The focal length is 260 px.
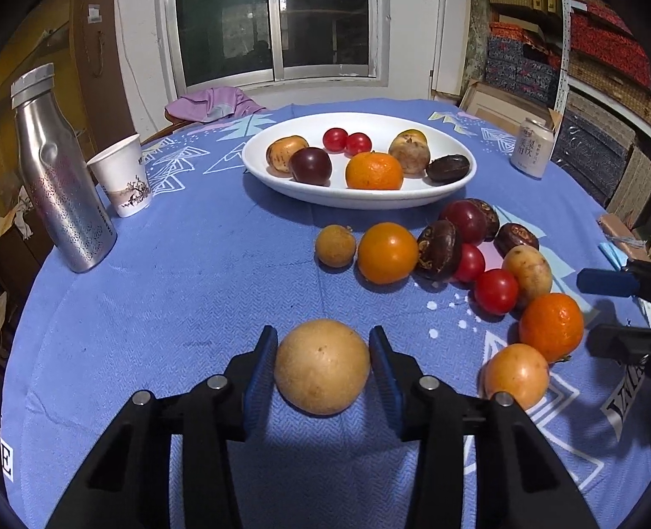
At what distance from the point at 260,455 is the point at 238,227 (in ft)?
0.57

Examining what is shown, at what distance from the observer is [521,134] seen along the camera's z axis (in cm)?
28.8

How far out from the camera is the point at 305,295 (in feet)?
0.54

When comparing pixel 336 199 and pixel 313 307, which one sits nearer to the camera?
pixel 313 307

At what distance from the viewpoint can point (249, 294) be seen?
6.41 inches

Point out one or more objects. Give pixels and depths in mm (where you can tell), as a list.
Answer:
- paper cup (120, 176): 207 mm
- purple cloth (211, 105): 832 mm
- drink can (532, 149)
- tan round fruit (321, 367): 99 mm
- white oval plate (361, 197): 178 mm
- steel bottle (59, 172)

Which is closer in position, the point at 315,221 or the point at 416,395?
the point at 416,395

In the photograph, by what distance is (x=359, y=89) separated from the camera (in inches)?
46.55

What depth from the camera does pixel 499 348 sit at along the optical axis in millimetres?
129

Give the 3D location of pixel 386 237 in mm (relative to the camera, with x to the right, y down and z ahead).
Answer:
(36, -16, 149)

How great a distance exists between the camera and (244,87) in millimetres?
1086

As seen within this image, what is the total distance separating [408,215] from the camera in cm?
21.8

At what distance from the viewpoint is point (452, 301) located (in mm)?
157

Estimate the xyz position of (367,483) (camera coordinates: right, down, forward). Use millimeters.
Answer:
(19, 99, 86)

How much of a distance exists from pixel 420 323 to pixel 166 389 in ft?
0.51

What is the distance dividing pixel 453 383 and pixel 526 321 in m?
0.06

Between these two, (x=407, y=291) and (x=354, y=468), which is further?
(x=407, y=291)

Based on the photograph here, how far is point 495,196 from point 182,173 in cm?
40.2
